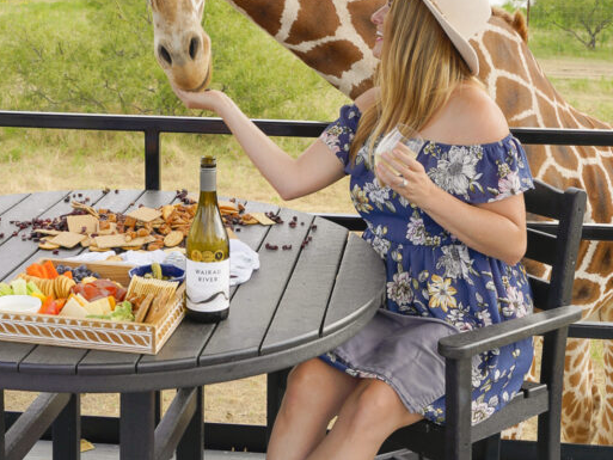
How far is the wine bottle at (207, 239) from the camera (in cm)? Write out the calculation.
Edges: (207, 157), (207, 322)
Physical span ≈ 25.2 cm
Apparent span = 322 − 157 = 165 px
Focal length ≈ 1010 px
Distance from the camera = focal length × physical span / apparent span = 1010 × 25.2 / 165 = 154.3 cm
